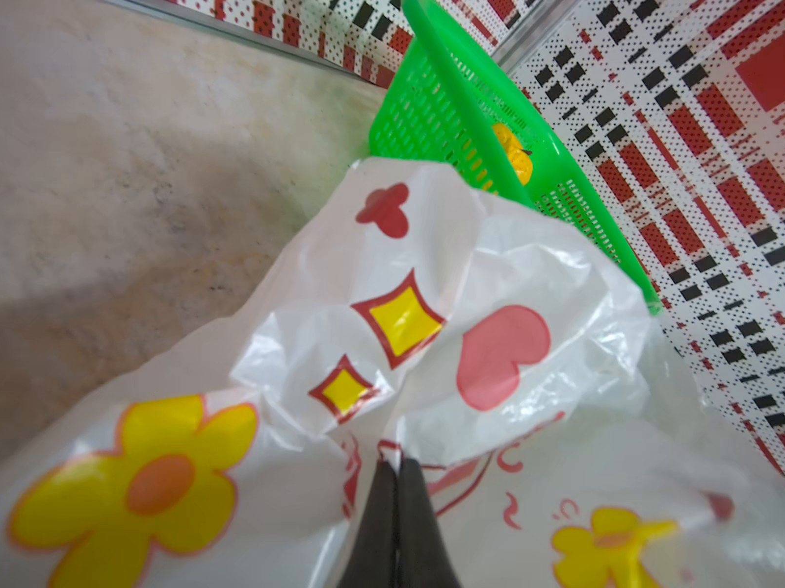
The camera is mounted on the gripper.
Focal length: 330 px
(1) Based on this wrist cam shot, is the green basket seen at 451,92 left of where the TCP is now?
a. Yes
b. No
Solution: b
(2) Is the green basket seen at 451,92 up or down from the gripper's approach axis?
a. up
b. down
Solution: a
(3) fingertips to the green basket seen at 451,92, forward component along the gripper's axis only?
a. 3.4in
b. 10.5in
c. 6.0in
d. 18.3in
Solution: c
